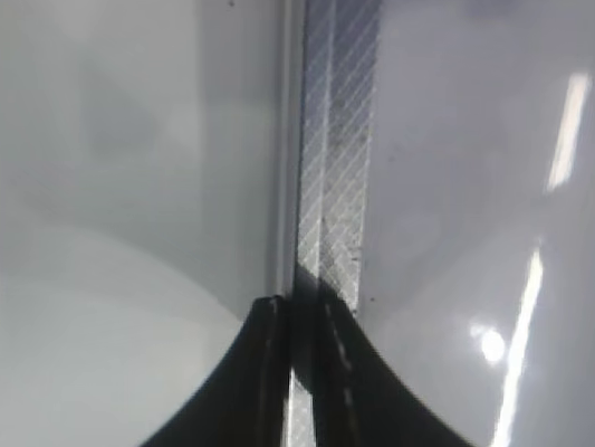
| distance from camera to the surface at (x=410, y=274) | 12.5 centimetres |
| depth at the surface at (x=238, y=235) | 12.2 centimetres |
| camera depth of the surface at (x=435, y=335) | 13.4 centimetres |
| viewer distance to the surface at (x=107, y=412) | 13.1 centimetres |
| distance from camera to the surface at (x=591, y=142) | 12.7 centimetres |
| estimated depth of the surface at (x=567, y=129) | 12.5 centimetres |
